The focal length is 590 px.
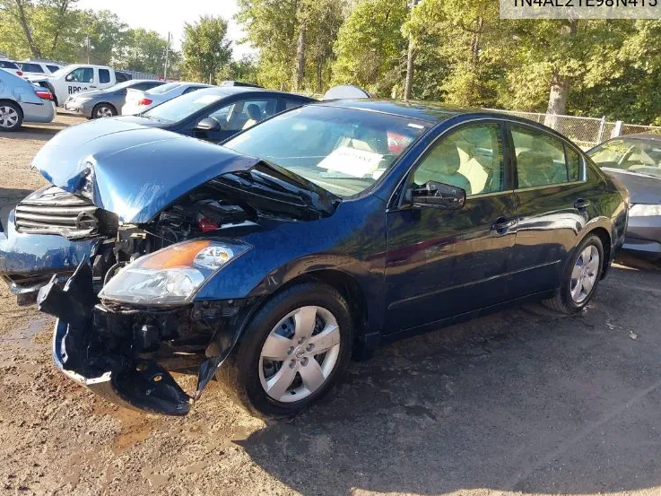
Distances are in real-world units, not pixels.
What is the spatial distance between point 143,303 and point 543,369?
2775 mm

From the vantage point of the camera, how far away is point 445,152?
148 inches

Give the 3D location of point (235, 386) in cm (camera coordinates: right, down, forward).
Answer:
(-46, 67, 284)

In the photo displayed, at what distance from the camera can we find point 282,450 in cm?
287

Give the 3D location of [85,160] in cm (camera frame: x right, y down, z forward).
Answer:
(-120, -43, 292)

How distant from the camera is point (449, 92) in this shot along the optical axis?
104 ft

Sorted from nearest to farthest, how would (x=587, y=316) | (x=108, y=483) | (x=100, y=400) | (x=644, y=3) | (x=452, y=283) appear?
(x=108, y=483) → (x=100, y=400) → (x=452, y=283) → (x=587, y=316) → (x=644, y=3)

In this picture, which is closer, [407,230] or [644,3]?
[407,230]

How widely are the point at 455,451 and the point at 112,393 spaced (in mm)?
1700

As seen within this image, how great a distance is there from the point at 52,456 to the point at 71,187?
4.11 ft

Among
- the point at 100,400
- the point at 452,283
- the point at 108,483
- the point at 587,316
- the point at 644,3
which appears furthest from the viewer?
the point at 644,3

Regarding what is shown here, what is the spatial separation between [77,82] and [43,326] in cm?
2009

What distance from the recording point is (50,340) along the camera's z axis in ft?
12.3

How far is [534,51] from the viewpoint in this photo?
24.1m

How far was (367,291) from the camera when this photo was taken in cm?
325

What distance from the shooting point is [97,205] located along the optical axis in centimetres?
275

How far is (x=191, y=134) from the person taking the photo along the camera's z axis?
7.95 metres

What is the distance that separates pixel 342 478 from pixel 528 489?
2.92 ft

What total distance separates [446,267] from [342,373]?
3.07ft

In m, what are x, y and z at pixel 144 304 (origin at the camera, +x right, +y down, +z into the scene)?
(-0.81, 0.25, 2.59)

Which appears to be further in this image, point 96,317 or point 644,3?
point 644,3

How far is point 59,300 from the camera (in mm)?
2616

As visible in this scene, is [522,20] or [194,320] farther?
[522,20]
